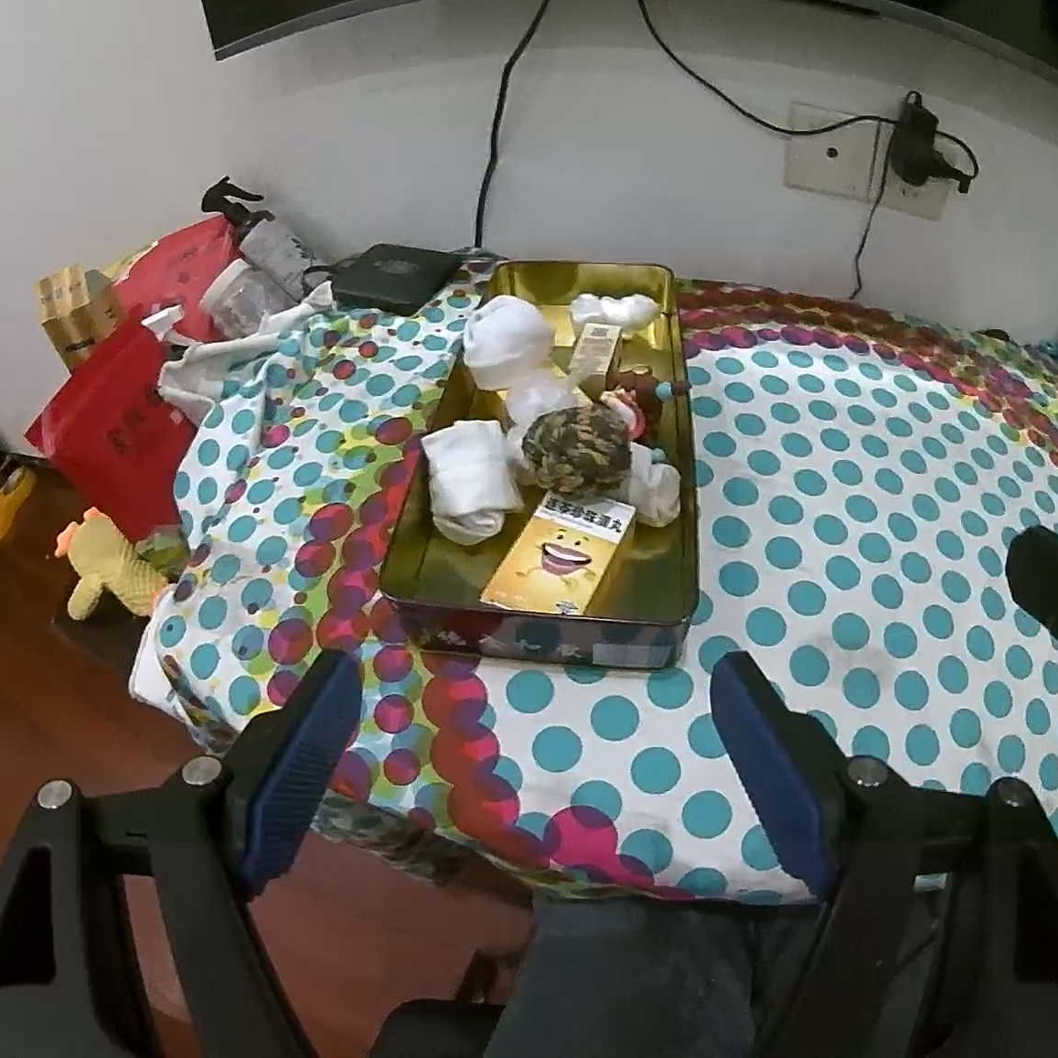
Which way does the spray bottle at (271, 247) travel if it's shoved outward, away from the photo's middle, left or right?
left
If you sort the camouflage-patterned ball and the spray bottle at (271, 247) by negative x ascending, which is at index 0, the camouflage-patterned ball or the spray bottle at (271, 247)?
the camouflage-patterned ball
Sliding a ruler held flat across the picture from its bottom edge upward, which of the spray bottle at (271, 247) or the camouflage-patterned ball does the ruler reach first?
the camouflage-patterned ball
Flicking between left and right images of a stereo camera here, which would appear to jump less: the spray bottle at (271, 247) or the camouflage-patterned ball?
the spray bottle
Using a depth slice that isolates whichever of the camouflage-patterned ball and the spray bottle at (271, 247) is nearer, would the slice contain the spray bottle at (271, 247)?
no
